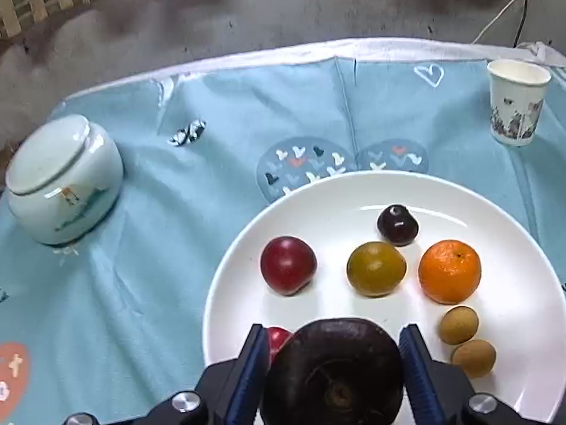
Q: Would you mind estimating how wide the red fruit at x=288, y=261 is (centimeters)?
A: 3.8 centimeters
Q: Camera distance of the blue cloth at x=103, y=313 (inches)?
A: 10.2 inches
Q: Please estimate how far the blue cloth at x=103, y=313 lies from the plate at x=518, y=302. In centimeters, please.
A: 33.2 centimeters
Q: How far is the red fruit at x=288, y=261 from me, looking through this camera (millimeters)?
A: 252 millimeters
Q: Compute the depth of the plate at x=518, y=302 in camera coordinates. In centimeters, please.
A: 25.5 centimeters
